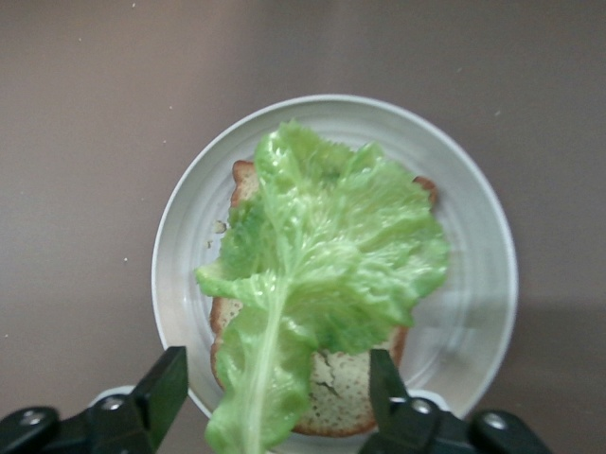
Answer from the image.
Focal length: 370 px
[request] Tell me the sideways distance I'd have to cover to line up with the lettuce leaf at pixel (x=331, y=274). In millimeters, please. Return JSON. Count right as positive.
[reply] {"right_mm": 23}
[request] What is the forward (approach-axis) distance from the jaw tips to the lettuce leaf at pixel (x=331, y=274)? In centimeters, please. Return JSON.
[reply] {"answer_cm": 1.4}
